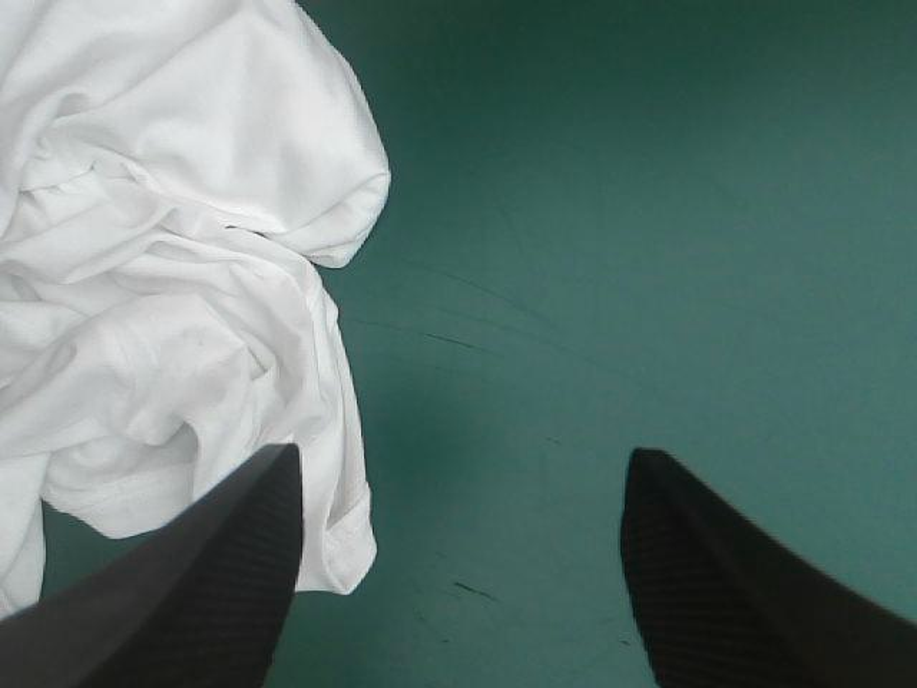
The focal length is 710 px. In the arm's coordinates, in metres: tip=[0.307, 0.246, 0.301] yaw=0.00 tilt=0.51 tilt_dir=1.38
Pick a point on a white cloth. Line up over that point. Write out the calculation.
White cloth: at (192, 149)
Spot straight below the gripper: (408, 442)
Gap right in the picture ~ -0.092 m
Gap up in the picture ~ 0.116 m
Picture right, in the arm's axes = (cos(yaw), sin(yaw)) = (cos(0.00), sin(0.00)) = (1.000, 0.000)
Picture up, in the arm's axes = (-sin(yaw), cos(yaw)) = (0.000, 1.000)
Move = gap right * picture right + gap up * picture up = -0.092 * (1.000, 0.000) + 0.116 * (0.000, 1.000) = (-0.092, 0.116) m
Goal = tip + move = (0.307, 0.246) + (-0.092, 0.116) = (0.215, 0.362) m
Length of the move = sqrt((-0.092)**2 + 0.116**2) = 0.148 m
Lined up before the move (within 0.02 m)? 0.148 >= 0.02, so no
